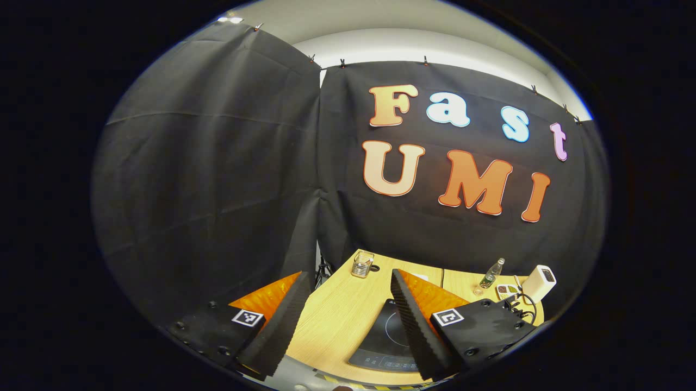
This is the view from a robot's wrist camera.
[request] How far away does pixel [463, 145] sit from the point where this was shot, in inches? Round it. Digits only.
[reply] 27
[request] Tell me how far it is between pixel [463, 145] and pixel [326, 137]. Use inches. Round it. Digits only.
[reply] 31
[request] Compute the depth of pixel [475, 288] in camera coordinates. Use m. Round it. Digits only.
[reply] 0.58
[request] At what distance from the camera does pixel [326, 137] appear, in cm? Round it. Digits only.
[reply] 103
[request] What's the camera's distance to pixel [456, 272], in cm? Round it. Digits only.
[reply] 74
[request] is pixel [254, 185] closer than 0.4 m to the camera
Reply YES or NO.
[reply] NO
